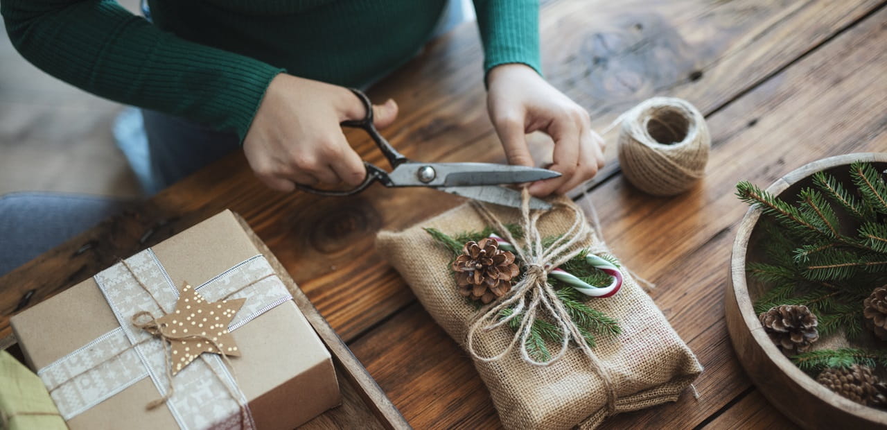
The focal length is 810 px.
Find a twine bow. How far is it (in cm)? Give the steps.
Pixel: (538, 290)
Edges: (523, 189), (608, 411)
Size in the image = sqrt((608 - 523)^2 + (411 - 189)^2) = 238 px
Real size ≈ 18.5 cm
Distance = focal length * real size / size in the image = 810 * 18.5 / 238 = 63.0 cm
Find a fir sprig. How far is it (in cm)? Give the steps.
Pixel: (561, 290)
Edges: (428, 227), (617, 334)
Size in the image = sqrt((617 - 428)^2 + (334 - 227)^2) = 217 px
Real size ≈ 16.5 cm
Distance = focal length * real size / size in the image = 810 * 16.5 / 217 = 61.6 cm
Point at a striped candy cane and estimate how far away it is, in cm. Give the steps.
Pixel: (577, 281)
Edges: (490, 236), (621, 286)
Size in the image = sqrt((621 - 490)^2 + (286 - 236)^2) = 140 px
Real size ≈ 10.9 cm
Distance = focal length * real size / size in the image = 810 * 10.9 / 140 = 63.1 cm
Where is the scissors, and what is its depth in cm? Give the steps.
Pixel: (440, 173)
Edges: (296, 184), (550, 205)
Size in the image = sqrt((550 - 296)^2 + (205 - 184)^2) = 255 px
Real size ≈ 22.2 cm
Distance = focal length * real size / size in the image = 810 * 22.2 / 255 = 70.5 cm
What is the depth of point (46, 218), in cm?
83.3
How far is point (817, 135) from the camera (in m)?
0.740
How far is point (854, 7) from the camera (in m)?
0.816
